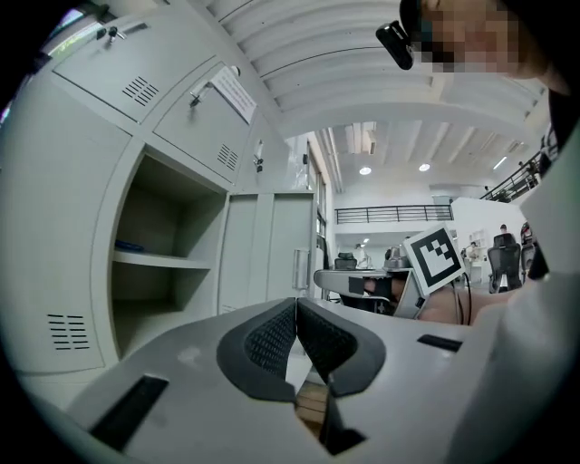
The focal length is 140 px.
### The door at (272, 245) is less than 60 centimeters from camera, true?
yes

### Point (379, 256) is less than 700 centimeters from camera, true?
yes

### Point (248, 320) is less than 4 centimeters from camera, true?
no

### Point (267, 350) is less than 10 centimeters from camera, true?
yes

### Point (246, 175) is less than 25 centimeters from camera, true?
no

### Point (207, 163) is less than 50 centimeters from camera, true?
yes

